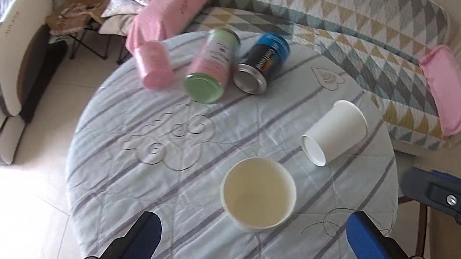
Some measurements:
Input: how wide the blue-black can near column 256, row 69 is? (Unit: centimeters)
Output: 5.8 cm
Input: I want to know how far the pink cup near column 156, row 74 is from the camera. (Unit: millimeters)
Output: 344 mm
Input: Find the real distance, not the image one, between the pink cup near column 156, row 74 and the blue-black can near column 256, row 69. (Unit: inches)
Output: 6.5 in
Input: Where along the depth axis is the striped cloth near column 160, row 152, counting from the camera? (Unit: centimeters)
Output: 32.2 cm
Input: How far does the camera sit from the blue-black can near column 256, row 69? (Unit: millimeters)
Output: 346 mm
